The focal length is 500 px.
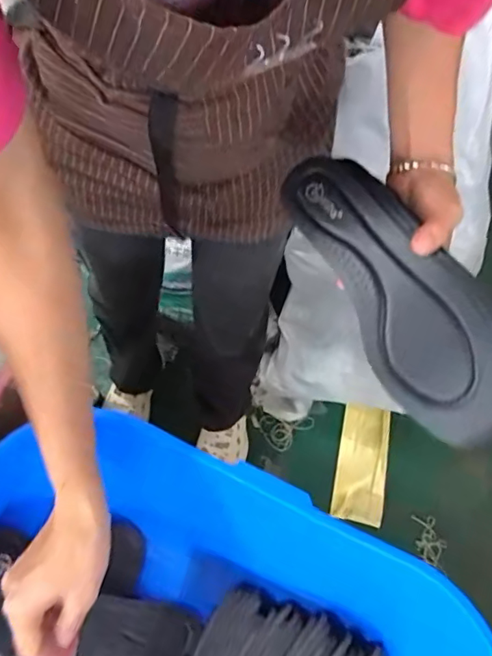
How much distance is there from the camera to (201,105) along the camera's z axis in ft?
1.441

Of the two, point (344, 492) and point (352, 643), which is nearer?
point (352, 643)

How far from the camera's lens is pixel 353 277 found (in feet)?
1.260

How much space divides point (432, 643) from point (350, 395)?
0.691 metres

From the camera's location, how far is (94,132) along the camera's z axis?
19.89 inches

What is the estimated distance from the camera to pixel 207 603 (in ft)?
2.003

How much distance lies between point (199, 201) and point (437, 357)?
12.92 inches

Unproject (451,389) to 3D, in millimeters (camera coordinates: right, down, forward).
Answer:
(148, 44, 365)

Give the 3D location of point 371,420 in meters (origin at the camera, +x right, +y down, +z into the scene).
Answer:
(0.302, 0.223, 1.219)

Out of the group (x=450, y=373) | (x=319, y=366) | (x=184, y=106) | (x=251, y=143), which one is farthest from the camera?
(x=319, y=366)

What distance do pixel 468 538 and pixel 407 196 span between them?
0.995 meters

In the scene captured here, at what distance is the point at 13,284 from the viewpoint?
1.078ft

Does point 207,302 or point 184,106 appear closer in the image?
point 184,106

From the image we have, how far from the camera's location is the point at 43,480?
505 millimetres

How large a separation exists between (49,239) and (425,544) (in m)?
1.040

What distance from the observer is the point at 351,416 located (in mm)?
1228

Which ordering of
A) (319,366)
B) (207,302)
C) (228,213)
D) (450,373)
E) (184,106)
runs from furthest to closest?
(319,366), (207,302), (228,213), (184,106), (450,373)

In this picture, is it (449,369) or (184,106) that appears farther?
(184,106)

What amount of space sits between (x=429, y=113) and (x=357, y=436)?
0.918 metres

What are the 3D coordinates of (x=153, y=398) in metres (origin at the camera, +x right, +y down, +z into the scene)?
(-0.228, 0.174, 1.245)

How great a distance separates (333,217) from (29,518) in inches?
16.04

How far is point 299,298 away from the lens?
1137 millimetres

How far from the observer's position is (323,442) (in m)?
1.208
